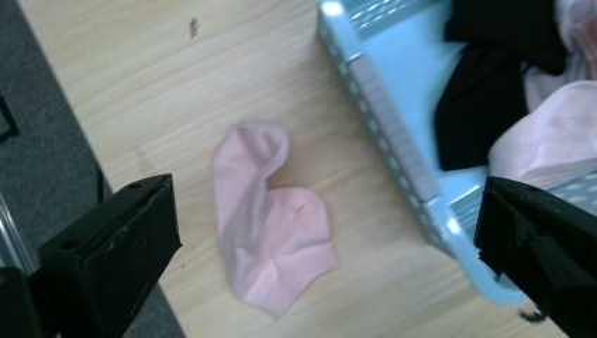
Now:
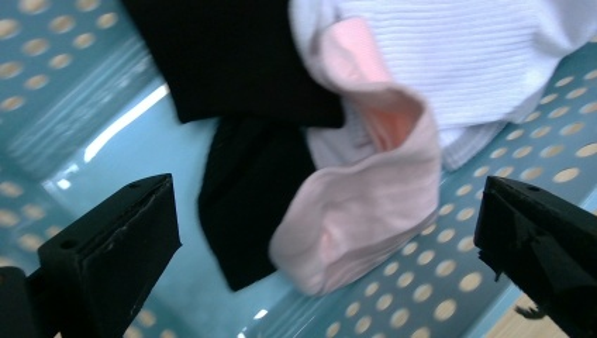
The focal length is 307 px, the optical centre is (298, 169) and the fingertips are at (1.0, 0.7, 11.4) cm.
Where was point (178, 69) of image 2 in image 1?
out of view
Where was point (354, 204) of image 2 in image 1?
[571, 124]
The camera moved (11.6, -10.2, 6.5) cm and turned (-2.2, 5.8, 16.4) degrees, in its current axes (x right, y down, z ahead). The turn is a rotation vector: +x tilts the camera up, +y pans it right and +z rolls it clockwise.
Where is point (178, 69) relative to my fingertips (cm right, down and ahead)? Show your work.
Same point in image 1: out of view, so can't triangulate
Depth by eye ≈ 14.8 cm
Right of the camera = (x - centre x) × depth / focal length = (178 - 298) × 14.8 / 307 = -5.8 cm
Down from the camera = (y - centre y) × depth / focal length = (69 - 169) × 14.8 / 307 = -4.8 cm
Offset = (right, down, depth) - fingertips = (-5.8, -4.8, 14.8) - (1.0, 0.7, 11.4) = (-6.8, -5.5, 3.4) cm
Between the fingers? no
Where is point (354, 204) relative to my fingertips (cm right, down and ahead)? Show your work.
Same point in image 1: (571, 124)
Lens distortion: small
Without the rotation = (571, 124) rotated by (2.2, -5.8, -16.4) degrees = (499, 50)
Parallax in y = 50 - 204 = -154 px
Pixels from centre = 50 - 169 = -119 px
Depth = (focal length × move down - pixels from centre × move ahead) / parallax = (307 × (-10.2) - (-119) × 6.5) / (-154) = (-3131.4 - (-773.5)) / (-154) = -2357.9 / (-154) = 15.3 cm
Right of the camera = (x - centre x) × depth / focal length = (354 - 298) × 15.3 / 307 = 2.8 cm
Down from the camera = (y - centre y) × depth / focal length = (204 - 169) × 15.3 / 307 = 1.7 cm
Offset = (right, down, depth) - fingertips = (2.8, 1.7, 15.3) - (1.0, 0.7, 11.4) = (1.8, 1.0, 3.9) cm
Between the fingers? no
